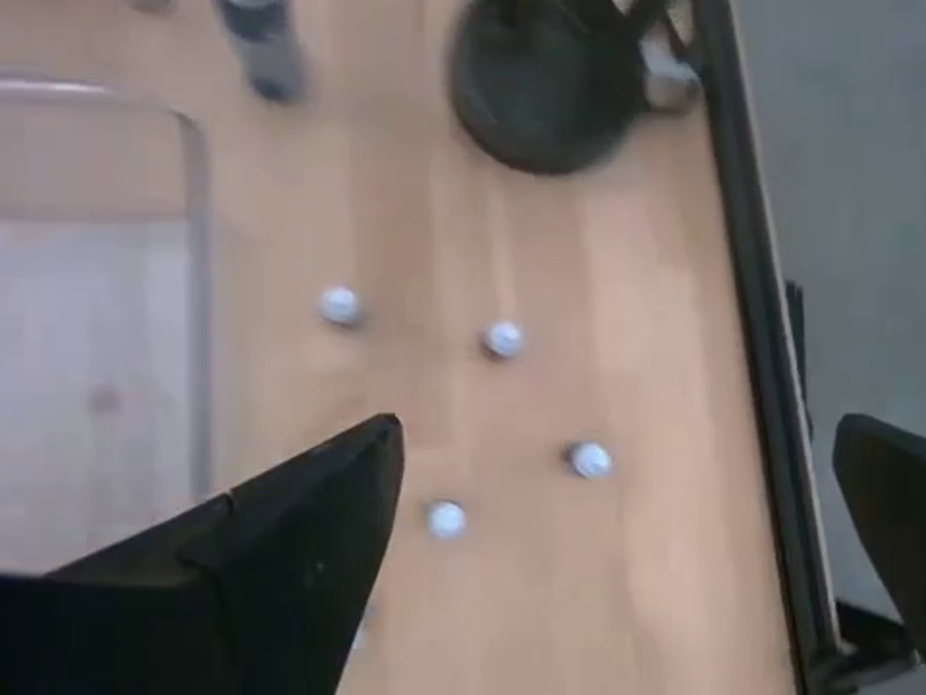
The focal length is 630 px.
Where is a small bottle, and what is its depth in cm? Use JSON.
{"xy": [265, 39], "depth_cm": 31.5}
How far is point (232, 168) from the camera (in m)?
0.36
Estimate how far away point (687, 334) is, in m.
0.40
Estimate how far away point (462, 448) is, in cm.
36.1
